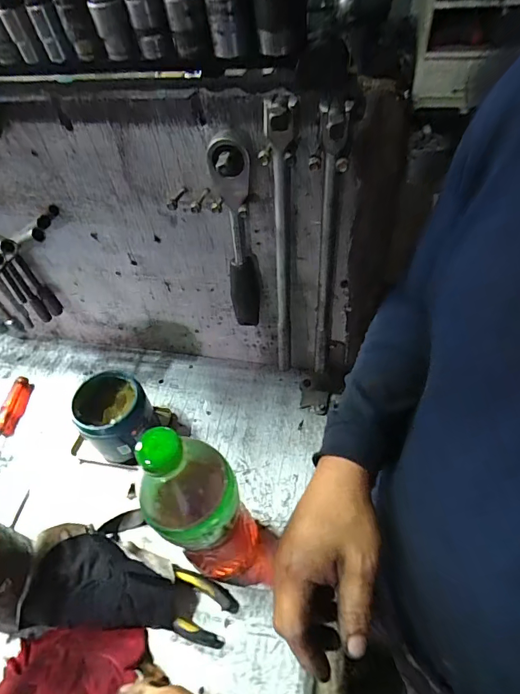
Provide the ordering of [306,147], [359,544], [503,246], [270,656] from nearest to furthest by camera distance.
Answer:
[503,246] → [359,544] → [306,147] → [270,656]

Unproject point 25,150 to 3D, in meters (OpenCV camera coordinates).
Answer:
(-0.248, -0.207, 0.435)

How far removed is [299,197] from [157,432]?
265 millimetres

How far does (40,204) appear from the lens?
492 mm

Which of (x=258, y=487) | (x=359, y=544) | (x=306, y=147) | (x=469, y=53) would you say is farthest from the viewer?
(x=469, y=53)

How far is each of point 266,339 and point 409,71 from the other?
2511 mm

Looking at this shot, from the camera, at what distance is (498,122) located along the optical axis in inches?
9.46

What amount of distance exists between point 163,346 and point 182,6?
0.461 metres

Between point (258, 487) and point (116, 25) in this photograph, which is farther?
point (258, 487)

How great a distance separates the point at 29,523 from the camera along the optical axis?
0.541 metres

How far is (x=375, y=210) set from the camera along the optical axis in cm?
41.2

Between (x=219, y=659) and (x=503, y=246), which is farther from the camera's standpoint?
(x=219, y=659)

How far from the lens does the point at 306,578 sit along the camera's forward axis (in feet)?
0.988

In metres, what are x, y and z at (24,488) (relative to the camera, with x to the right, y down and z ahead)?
(-0.323, 0.195, 0.562)

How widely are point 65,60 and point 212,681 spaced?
59.5 cm

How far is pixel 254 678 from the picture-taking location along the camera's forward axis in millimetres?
408

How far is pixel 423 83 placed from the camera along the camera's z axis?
2.386 m

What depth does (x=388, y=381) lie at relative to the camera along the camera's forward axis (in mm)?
388

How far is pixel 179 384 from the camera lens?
645mm

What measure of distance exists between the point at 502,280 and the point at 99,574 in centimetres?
46.3

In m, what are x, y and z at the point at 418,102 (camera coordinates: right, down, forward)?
(0.917, -1.409, 2.386)

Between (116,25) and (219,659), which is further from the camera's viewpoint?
(219,659)

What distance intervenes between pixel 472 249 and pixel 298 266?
0.769ft
